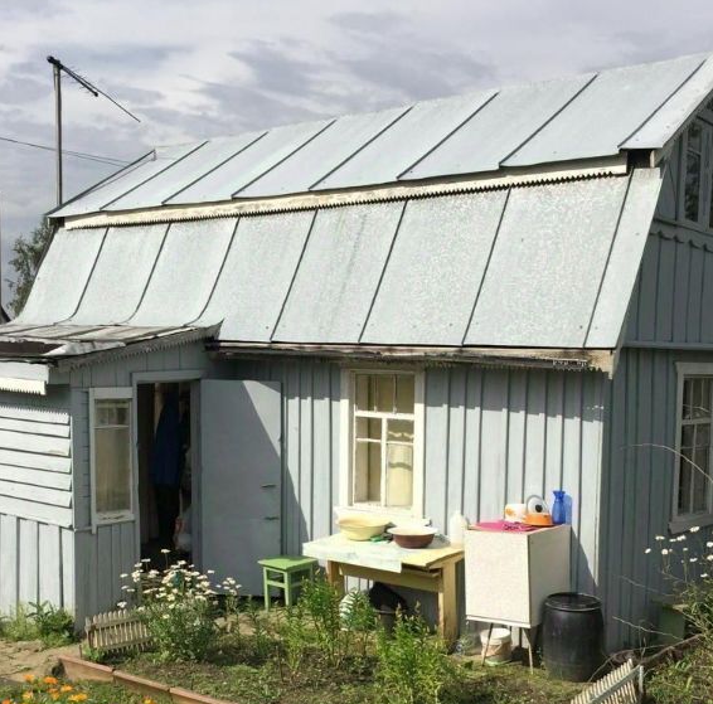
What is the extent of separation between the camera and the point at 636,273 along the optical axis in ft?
28.0

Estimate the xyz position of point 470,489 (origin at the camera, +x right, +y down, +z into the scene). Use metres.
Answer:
(1.09, 1.31, 9.39)

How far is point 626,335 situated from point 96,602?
5.73 meters

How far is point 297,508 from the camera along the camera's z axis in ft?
35.2

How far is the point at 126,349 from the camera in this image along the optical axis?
32.5 ft

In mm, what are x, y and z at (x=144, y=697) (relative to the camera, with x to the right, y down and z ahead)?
(-1707, 2772, 7952)

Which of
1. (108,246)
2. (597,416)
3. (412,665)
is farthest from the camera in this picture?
(108,246)

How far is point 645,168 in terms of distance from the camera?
888cm

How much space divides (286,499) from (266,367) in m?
1.49

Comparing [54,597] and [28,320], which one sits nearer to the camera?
[54,597]

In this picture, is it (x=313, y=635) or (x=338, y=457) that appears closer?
(x=313, y=635)

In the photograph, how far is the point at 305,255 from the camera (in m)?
11.1

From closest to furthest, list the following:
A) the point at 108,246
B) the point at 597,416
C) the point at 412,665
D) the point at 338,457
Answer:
the point at 412,665 < the point at 597,416 < the point at 338,457 < the point at 108,246

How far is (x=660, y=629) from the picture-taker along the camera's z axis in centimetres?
957

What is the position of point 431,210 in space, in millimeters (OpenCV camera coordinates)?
(789, -1486, 10247)

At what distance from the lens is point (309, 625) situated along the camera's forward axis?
9538 mm

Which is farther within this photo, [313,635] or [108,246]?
[108,246]

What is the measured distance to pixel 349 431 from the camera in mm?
10264

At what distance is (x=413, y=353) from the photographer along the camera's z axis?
9.39m

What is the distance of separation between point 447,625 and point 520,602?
92 cm

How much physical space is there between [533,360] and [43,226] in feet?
138

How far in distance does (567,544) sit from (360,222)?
417cm

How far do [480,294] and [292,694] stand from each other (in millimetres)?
4005
